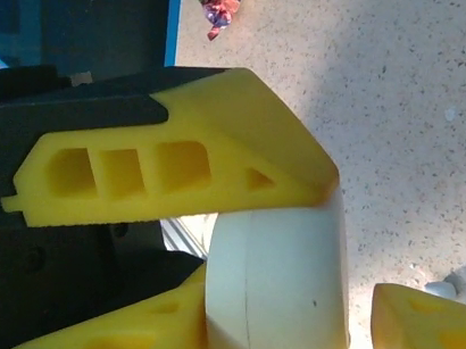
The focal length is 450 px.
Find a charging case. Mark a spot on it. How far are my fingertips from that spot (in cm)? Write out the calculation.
Where the fingertips would meet: at (293, 306), depth: about 9.3 cm
Charging case: at (274, 296), depth: about 7.8 cm
Forward = object depth - fingertip depth = 7.8 - 9.3 = -1.5 cm
Right of the fingertips: about -0.4 cm
Down from the fingertips: about -0.7 cm
Straight-line distance = sqrt(forward^2 + right^2 + down^2) = sqrt((-1.5)^2 + (-0.4)^2 + (-0.7)^2) = 1.7 cm
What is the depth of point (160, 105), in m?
0.083
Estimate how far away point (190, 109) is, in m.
0.083
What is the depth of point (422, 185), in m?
0.302
